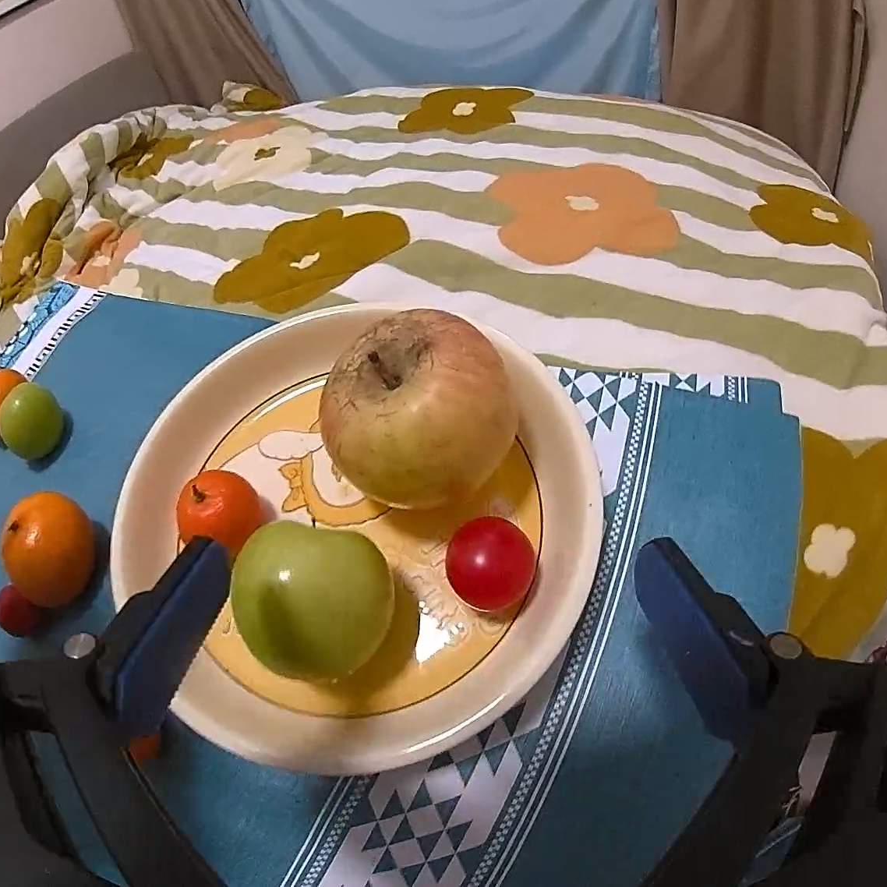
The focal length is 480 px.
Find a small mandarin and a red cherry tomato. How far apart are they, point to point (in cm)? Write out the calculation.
Small mandarin: pixel (217, 507), depth ≈ 17.0 cm
Red cherry tomato: pixel (490, 562), depth ≈ 14.8 cm
Gap across the image ≈ 10.3 cm
Depth gap = 17.0 - 14.8 = 2.2 cm
Straight-line distance = √(gap across the image² + depth gap²) = √(10.3² + 2.2²) = 10.5 cm
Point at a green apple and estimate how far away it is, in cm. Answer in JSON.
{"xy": [313, 599], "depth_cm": 12.5}
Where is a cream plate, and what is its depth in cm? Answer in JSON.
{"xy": [523, 659], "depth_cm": 12.8}
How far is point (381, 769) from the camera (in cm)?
10.8
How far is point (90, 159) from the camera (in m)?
0.819
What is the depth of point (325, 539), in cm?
13.8
